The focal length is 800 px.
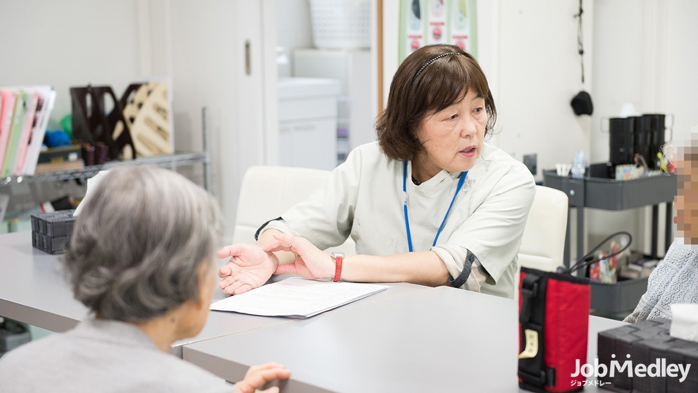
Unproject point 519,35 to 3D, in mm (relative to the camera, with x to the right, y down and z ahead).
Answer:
(706, -664, 3295)

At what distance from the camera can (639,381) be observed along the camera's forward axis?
3.46ft

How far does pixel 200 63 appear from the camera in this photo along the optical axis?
14.1 feet

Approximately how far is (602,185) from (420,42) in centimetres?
101

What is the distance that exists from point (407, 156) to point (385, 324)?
67 centimetres

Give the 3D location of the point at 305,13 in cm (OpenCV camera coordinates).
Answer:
(-31, -128, 558)

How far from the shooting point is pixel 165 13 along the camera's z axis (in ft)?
14.2

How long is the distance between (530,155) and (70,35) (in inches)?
93.5

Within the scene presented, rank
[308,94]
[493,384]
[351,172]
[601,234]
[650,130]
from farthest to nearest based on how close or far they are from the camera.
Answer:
[308,94], [601,234], [650,130], [351,172], [493,384]

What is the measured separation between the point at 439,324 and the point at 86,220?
0.69 m

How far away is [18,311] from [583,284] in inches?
43.5

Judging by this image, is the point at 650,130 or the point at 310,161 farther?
the point at 310,161

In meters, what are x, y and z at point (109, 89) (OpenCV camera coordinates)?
(-1.13, -0.50, 3.75)

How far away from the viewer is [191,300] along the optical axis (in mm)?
953

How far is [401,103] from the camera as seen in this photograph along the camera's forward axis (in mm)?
1930

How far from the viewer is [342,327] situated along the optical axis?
1.39m

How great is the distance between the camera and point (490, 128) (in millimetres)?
2029

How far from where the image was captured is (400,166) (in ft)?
6.58

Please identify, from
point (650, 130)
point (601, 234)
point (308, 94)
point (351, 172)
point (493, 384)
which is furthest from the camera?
point (308, 94)

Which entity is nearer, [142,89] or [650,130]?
[650,130]

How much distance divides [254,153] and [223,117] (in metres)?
0.28

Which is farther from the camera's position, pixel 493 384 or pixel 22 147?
pixel 22 147

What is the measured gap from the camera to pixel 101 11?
4.17 m
